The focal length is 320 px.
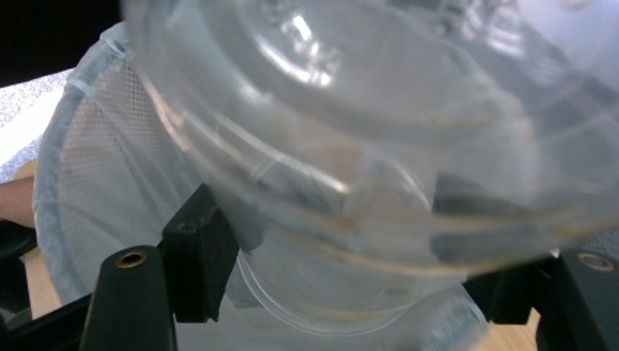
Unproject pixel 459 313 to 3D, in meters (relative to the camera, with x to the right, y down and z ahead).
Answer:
(0.058, 0.053, 0.122)

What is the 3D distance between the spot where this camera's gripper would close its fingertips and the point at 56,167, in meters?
0.126

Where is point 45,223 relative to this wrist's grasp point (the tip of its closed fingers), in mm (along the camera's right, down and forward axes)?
(-117, 13, 17)

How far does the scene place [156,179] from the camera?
8.71 inches

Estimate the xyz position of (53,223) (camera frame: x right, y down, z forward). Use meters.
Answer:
(-0.105, 0.020, 0.130)

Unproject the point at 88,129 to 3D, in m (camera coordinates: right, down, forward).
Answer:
(-0.114, -0.023, 0.162)

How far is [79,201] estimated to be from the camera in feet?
0.488

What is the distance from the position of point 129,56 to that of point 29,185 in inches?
10.52

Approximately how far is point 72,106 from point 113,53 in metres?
0.039

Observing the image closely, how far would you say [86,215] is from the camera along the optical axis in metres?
0.150

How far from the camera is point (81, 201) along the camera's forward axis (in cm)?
15.0

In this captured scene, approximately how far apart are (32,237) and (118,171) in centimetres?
30.3

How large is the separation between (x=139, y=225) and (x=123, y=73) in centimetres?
9.1

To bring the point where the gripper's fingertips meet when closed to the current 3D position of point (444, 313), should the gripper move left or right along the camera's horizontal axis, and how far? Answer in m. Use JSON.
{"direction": "right", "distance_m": 0.043}

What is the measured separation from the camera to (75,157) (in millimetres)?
152

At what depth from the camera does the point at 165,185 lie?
9.04 inches

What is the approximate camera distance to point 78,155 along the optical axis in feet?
0.507

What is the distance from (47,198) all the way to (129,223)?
0.183 ft

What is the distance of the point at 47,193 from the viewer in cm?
13.4

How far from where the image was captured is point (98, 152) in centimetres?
17.0
